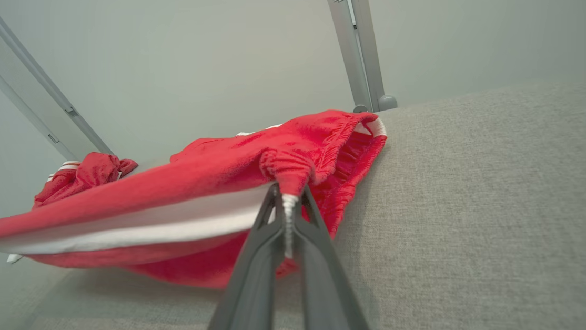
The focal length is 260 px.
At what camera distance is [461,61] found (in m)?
0.541

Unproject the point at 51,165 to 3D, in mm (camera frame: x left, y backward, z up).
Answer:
(821, -820, -1)

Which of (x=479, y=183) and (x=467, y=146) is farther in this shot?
(x=467, y=146)

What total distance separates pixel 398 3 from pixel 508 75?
0.264 m

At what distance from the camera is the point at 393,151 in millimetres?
235

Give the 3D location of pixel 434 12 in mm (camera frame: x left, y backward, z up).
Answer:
(-268, -503, 290)

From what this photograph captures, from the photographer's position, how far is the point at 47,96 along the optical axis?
2.765 ft

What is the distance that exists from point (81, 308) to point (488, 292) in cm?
30.4

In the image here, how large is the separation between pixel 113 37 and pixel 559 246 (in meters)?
0.935

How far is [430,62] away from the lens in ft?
1.825

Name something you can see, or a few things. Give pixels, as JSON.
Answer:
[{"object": "waistband", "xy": [284, 166]}]

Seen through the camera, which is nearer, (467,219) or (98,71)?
(467,219)

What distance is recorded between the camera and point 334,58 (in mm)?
596

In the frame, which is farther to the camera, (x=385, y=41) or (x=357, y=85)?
(x=357, y=85)

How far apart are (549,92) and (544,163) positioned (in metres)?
0.115

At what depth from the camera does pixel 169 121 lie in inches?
32.54

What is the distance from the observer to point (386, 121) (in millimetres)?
298

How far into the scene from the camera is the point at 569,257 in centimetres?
12.3
